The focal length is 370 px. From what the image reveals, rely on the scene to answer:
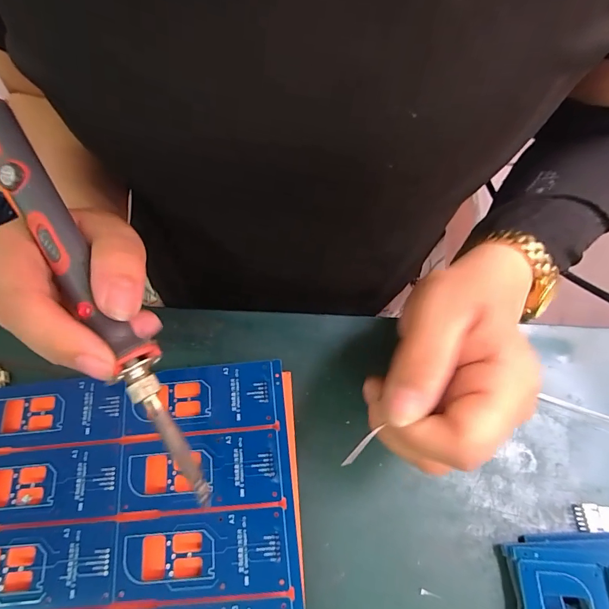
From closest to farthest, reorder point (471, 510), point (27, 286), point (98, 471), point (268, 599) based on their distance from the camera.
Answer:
point (27, 286) < point (268, 599) < point (98, 471) < point (471, 510)

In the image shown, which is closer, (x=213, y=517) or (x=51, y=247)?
(x=51, y=247)

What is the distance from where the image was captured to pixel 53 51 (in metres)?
0.19

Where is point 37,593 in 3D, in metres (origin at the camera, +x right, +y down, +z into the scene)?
(-0.135, 0.146, 0.159)

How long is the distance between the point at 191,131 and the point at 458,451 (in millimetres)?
231

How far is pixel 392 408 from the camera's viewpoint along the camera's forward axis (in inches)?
6.19

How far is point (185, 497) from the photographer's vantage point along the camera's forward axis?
183 millimetres

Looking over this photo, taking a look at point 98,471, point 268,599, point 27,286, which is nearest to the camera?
point 27,286

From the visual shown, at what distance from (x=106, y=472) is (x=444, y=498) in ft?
0.63

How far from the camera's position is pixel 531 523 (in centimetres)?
20.8

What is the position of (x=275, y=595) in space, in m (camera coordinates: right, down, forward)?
(-0.014, 0.142, 0.164)

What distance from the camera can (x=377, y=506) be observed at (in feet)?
0.68

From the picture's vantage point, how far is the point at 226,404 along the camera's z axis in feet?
0.68

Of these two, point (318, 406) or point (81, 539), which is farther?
point (318, 406)

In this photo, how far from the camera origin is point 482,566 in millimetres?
197

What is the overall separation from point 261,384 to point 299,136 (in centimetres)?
15.8

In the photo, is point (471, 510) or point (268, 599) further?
point (471, 510)

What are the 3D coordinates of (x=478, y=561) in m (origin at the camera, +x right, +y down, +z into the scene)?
(0.094, 0.142, 0.198)

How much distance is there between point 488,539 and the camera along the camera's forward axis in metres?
0.20

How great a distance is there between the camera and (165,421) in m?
0.15

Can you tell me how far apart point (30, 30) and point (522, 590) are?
0.36 m

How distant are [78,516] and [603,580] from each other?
0.27 m

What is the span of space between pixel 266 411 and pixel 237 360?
54 mm
